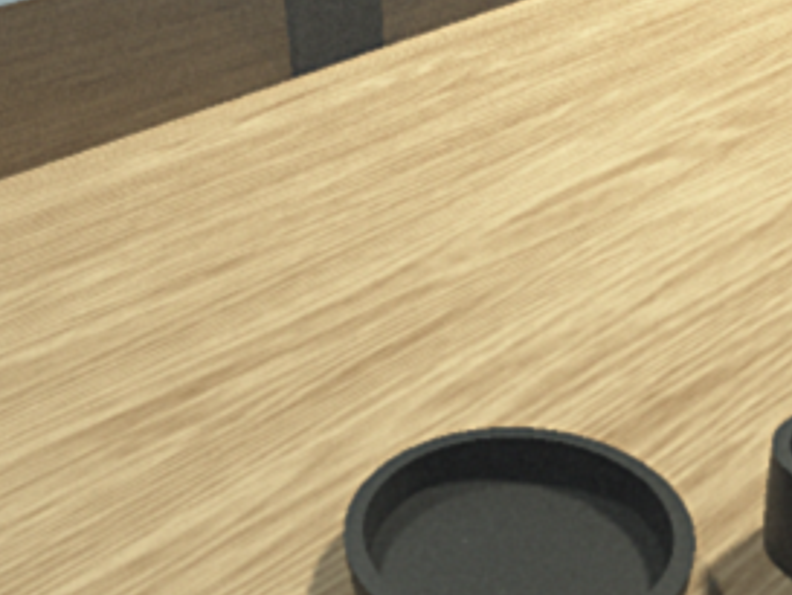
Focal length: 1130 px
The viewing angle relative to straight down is 62°.
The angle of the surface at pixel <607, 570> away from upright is 90°.
